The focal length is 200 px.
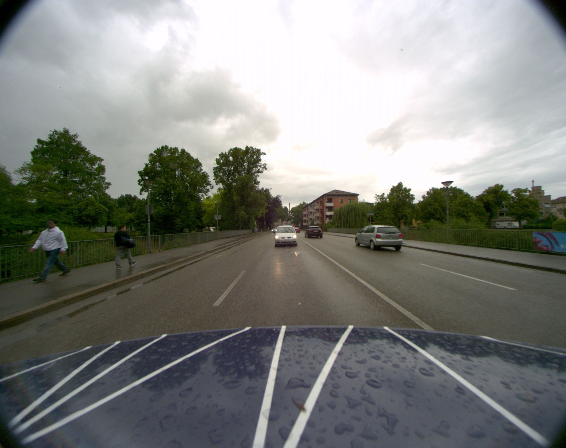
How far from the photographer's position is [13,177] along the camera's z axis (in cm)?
3999

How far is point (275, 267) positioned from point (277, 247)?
6711 millimetres

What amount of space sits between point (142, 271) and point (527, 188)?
9262cm

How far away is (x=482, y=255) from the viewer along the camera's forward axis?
926cm

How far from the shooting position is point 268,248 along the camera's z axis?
46.6 feet

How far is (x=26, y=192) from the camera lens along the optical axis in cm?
4150

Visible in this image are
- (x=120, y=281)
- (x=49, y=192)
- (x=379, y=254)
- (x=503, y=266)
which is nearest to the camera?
(x=120, y=281)

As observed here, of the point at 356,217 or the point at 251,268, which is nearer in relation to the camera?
the point at 251,268

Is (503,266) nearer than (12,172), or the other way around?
(503,266)

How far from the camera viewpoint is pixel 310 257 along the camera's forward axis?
989cm

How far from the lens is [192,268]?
8193 millimetres

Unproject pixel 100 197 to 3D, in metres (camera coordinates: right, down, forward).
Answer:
(-54.16, -8.34, 58.77)

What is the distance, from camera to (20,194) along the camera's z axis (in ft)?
125

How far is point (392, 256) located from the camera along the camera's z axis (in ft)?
32.6

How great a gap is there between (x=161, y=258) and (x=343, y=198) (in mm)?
60896

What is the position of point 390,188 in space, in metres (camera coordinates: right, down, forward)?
(31.17, -10.89, 57.97)

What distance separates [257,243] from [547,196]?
105 m

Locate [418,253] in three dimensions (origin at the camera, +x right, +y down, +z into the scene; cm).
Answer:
(730, 148, 1076)

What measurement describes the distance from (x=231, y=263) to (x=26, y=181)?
194ft

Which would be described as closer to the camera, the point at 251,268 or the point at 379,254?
the point at 251,268

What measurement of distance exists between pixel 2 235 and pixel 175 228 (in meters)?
36.2

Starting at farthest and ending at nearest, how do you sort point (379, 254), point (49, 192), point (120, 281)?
point (49, 192)
point (379, 254)
point (120, 281)

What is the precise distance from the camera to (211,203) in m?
62.5
